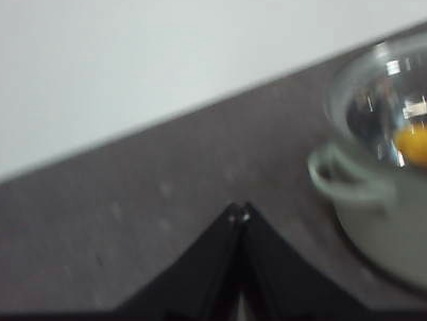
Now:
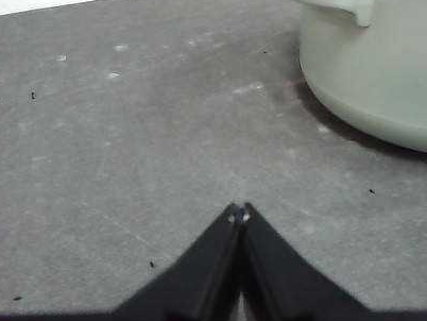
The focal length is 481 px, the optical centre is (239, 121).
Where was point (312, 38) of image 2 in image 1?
[345, 204]
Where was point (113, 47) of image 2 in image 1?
[162, 190]
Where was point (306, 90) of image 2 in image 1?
[345, 226]
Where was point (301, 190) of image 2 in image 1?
out of view
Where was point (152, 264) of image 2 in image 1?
out of view
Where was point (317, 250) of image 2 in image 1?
out of view
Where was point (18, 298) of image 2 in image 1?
out of view
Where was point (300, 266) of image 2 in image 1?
on the gripper
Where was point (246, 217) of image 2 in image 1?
on the gripper
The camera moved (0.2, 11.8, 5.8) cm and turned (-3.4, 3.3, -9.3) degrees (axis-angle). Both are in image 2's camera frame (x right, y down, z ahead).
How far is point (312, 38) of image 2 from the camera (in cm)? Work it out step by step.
Same point in image 1: (345, 204)
Lens distortion: small
With the camera's turn undone = (345, 204) rotated by (3.4, -3.3, 9.3) degrees = (303, 188)
Shift in y = 188 - 38 = 150 px
Pixels from centre = 188 - 121 = 67 px
Depth = (focal length · move down - pixels from centre · move ahead) / shift = (481 · 11.8 - 67 · 5.8) / 150 = (5675.8 - 388.6) / 150 = 5287.2 / 150 = 35.2 cm
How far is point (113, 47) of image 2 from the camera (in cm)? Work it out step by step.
Same point in image 1: (162, 190)
Lens distortion: small
With the camera's turn undone = (162, 190) rotated by (3.4, -3.3, 9.3) degrees = (126, 146)
Shift in y = 146 - 47 = 99 px
Pixels from centre = 146 - 121 = 25 px
Depth = (focal length · move down - pixels from centre · move ahead) / shift = (481 · 11.8 - 25 · 5.8) / 99 = (5675.8 - 145) / 99 = 5530.8 / 99 = 55.9 cm
